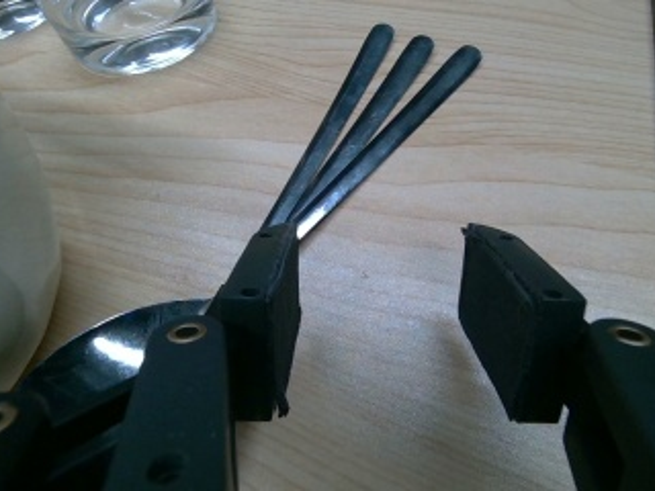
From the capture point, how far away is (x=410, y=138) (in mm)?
152

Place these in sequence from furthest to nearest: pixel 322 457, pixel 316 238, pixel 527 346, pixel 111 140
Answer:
pixel 111 140 > pixel 316 238 > pixel 322 457 > pixel 527 346

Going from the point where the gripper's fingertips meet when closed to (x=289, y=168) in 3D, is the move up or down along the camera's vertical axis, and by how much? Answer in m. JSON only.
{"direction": "up", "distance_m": 0.032}

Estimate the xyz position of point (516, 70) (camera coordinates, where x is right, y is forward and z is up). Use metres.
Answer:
(0.072, 0.165, 0.066)

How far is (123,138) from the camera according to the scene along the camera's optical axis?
0.164 meters

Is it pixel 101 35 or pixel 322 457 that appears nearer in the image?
pixel 322 457

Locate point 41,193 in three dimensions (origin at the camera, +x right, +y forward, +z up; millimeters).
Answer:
(-67, 106, 12)

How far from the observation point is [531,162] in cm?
14.2

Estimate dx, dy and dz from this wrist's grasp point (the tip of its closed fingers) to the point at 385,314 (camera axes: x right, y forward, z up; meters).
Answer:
(0.002, 0.007, -0.012)

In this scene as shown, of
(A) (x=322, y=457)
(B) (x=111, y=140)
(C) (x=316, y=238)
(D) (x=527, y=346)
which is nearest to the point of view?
(D) (x=527, y=346)

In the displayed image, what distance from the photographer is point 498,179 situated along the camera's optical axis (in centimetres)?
13.9

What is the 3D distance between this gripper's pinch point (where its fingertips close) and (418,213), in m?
0.032

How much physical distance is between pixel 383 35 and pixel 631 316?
136mm

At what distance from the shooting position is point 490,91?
0.527 feet

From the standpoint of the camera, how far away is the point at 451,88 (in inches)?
6.36

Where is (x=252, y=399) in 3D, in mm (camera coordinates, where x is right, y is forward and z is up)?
(-13, 77, -26)

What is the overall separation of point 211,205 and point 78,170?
0.173 ft

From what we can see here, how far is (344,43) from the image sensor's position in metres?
0.182

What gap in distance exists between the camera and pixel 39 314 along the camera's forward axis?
0.353 feet

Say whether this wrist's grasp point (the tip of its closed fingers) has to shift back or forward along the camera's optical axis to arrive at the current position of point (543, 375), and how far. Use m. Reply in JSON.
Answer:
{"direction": "back", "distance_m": 0.040}

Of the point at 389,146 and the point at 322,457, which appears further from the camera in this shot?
the point at 389,146

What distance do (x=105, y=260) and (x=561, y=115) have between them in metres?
0.157

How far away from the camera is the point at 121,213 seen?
14.5 centimetres

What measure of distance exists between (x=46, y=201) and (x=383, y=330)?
8.8cm

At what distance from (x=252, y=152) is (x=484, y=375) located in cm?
10.2

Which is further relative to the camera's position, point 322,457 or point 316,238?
point 316,238
